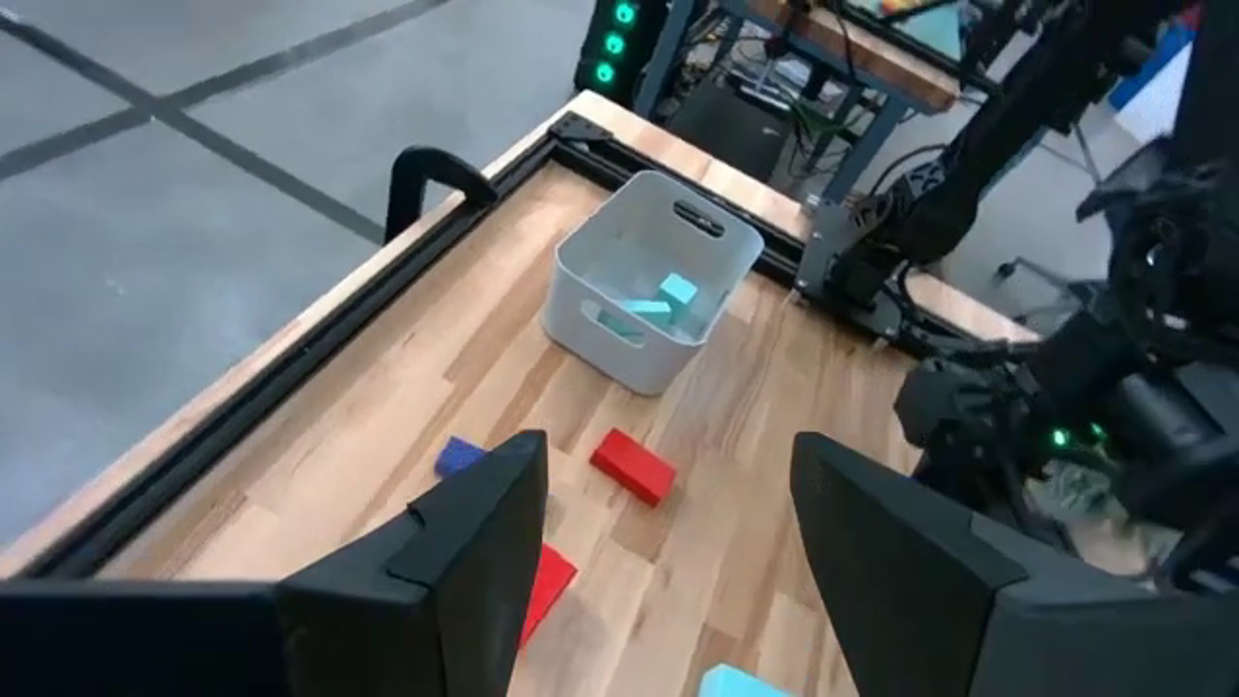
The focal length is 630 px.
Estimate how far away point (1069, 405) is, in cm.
39.2
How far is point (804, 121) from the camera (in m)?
2.724
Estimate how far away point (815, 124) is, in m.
2.752
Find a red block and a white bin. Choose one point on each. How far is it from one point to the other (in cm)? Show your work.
Red block: pixel (622, 457), depth ≈ 46.9 cm
White bin: pixel (661, 233), depth ≈ 63.2 cm
Difference in the image plane ≈ 20.3 cm
Depth difference = 63.2 - 46.9 = 16.3 cm
Total distance = √(difference in the image plane² + depth difference²) = √(20.3² + 16.3²) = 26.0 cm
